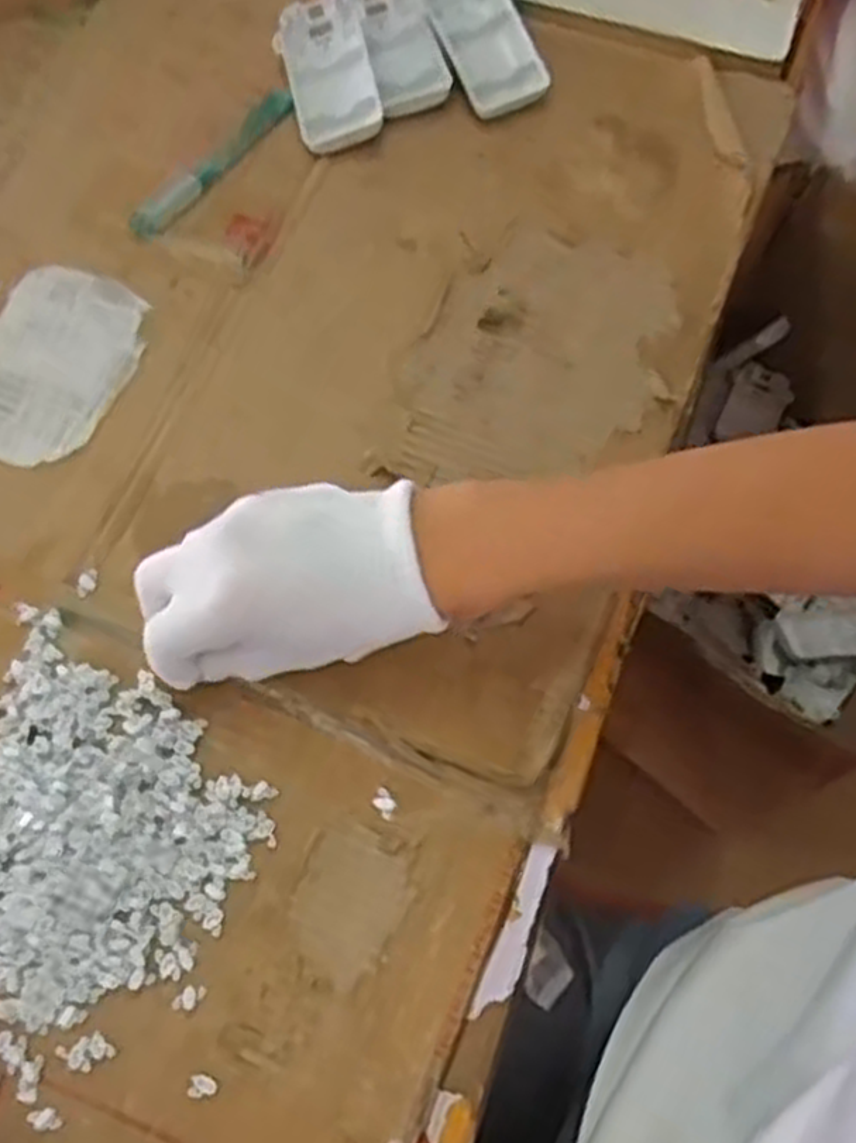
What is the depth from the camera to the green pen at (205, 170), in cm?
58.3
